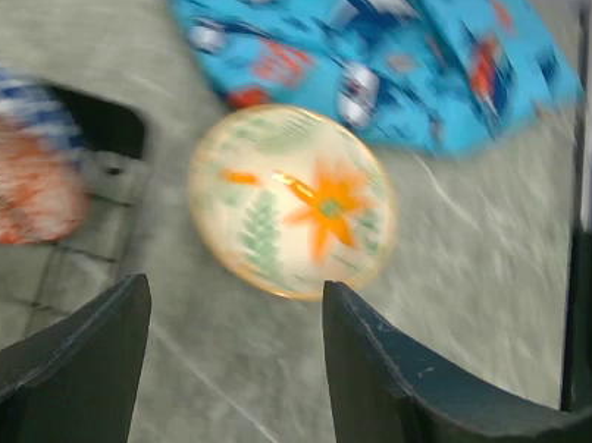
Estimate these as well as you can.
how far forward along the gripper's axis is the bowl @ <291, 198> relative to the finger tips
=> 0.176 m.
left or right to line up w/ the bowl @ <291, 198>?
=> Right.
